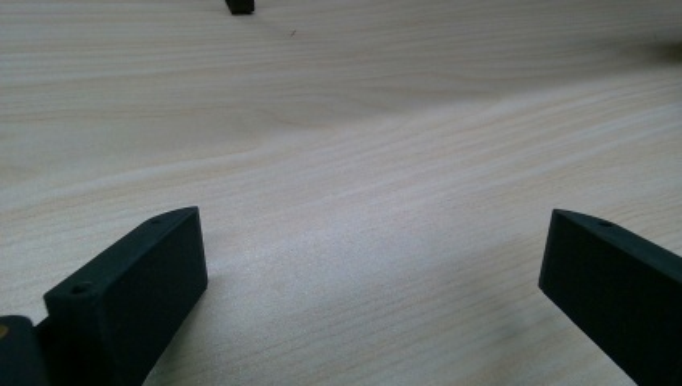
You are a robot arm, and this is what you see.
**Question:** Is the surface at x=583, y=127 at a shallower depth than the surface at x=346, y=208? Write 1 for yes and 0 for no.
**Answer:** 0

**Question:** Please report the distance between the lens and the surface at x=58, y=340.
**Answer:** around 5.8 centimeters

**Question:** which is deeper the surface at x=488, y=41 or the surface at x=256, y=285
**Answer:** the surface at x=488, y=41

